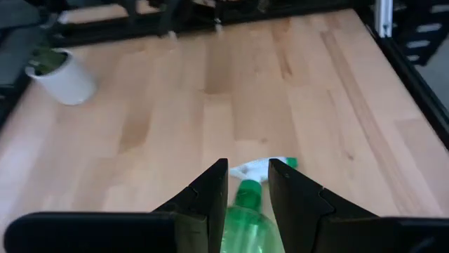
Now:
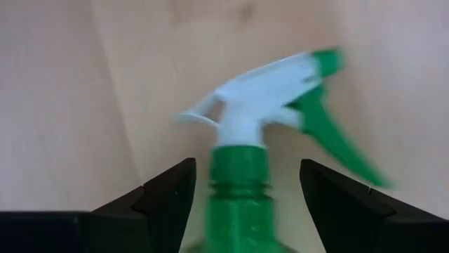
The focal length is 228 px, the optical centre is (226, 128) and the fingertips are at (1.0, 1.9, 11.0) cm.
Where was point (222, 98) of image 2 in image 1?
[247, 166]
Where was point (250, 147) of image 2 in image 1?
[254, 182]
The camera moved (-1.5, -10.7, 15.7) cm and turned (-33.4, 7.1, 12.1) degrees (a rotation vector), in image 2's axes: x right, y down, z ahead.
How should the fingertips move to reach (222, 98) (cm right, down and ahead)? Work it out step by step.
Match in image 1: (247, 166)
Lens distortion: small
Corrected for the turn = (247, 166) rotated by (33.4, -7.1, -12.1) degrees = (212, 25)
Disparity in y = 25 − 98 = -73 px
Pixels from centre = 25 − 128 = -103 px
Depth = (focal length × move down − pixels from centre × move ahead) ÷ disparity = (228 × (-10.7) − (-103) × 15.7) ÷ (-73) = (-2439.6 − (-1617.1)) ÷ (-73) = -822.5 ÷ (-73) = 11.3 cm
Right of the camera = (x − centre x) × depth ÷ focal length = (222 − 226) × 11.3 ÷ 228 = -0.2 cm
Down from the camera = (y − centre y) × depth ÷ focal length = (98 − 128) × 11.3 ÷ 228 = -1.5 cm
Offset = (right, down, depth) − fingertips = (-0.2, -1.5, 11.3) − (1.0, 1.9, 11.0) = (-1.2, -3.4, 0.3) cm
Would the fingertips close on that exact spot? no
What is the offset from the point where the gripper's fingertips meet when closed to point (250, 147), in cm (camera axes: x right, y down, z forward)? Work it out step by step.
Match in image 1: (254, 182)
Lens distortion: small
Corrected for the turn = (254, 182) rotated by (33.4, -7.1, -12.1) degrees = (222, 41)
Disparity in y = 41 − 147 = -106 px
Pixels from centre = 41 − 128 = -87 px
Depth = (focal length × move down − pixels from centre × move ahead) ÷ disparity = (228 × (-10.7) − (-87) × 15.7) ÷ (-106) = (-2439.6 − (-1365.9)) ÷ (-106) = -1073.7 ÷ (-106) = 10.1 cm
Right of the camera = (x − centre x) × depth ÷ focal length = (250 − 226) × 10.1 ÷ 228 = 1.1 cm
Down from the camera = (y − centre y) × depth ÷ focal length = (147 − 128) × 10.1 ÷ 228 = 0.8 cm
Offset = (right, down, depth) − fingertips = (1.1, 0.8, 10.1) − (1.0, 1.9, 11.0) = (0.1, -1.1, -0.9) cm
Would the fingertips close on that exact spot? maybe
